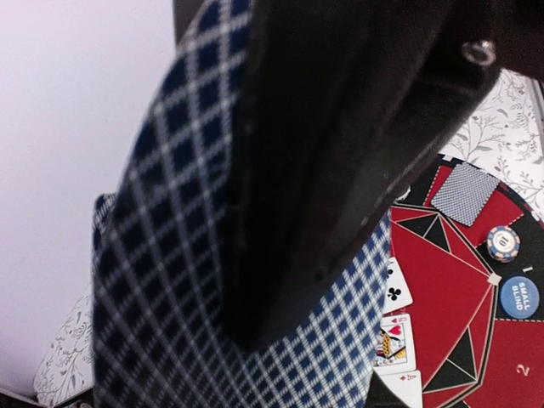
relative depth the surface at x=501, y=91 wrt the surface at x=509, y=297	17.8cm.
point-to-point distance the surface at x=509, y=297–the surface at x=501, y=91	39.8cm.
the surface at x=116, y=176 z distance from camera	53.9cm.
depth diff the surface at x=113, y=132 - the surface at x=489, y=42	48.0cm.
